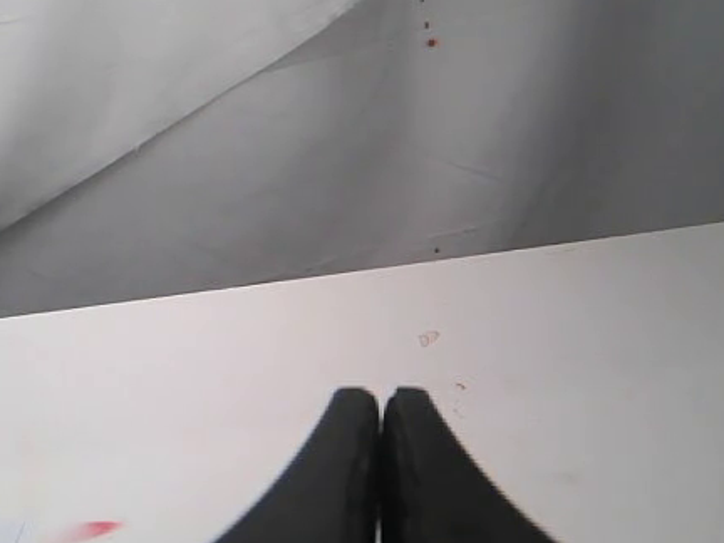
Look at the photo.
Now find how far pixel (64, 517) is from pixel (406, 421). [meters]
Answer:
0.41 m
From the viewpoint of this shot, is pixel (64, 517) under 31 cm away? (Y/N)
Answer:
N
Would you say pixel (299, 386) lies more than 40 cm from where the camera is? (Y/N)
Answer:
Y
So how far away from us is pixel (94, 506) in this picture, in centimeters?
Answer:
46 cm
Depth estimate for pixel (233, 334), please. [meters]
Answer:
0.64 m
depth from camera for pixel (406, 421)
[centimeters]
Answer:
10 cm
